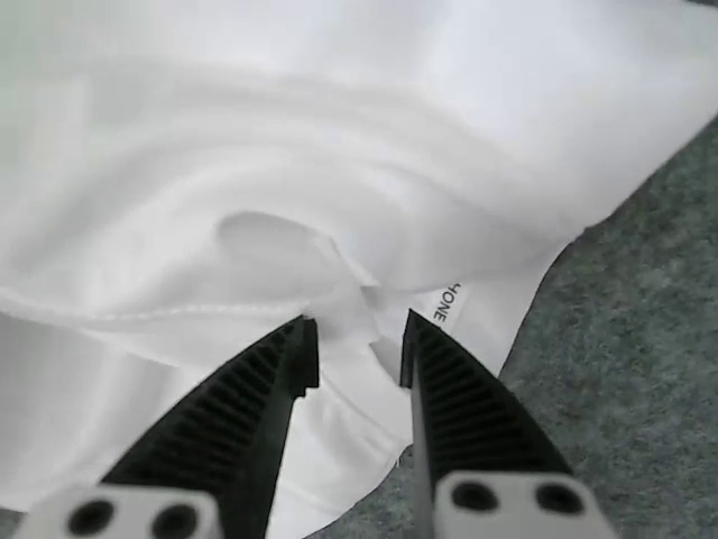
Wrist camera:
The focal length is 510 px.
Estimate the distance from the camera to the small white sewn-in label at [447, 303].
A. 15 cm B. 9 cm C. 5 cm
A
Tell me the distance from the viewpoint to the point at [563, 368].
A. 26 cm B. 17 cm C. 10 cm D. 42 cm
B
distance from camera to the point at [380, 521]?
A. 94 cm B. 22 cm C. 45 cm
B
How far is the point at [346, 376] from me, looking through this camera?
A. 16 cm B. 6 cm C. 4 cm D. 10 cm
A
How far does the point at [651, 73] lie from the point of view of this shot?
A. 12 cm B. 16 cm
A
